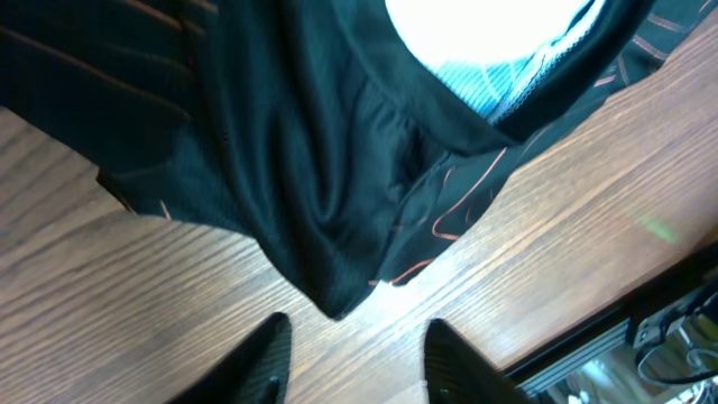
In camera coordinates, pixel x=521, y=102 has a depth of 13.5 centimetres.
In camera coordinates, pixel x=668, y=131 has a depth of 23.1 centimetres.
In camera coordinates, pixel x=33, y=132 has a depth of 11.2 centimetres.
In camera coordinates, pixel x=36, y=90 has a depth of 9.4 centimetres.
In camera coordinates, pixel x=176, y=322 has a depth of 17.8 centimetres.
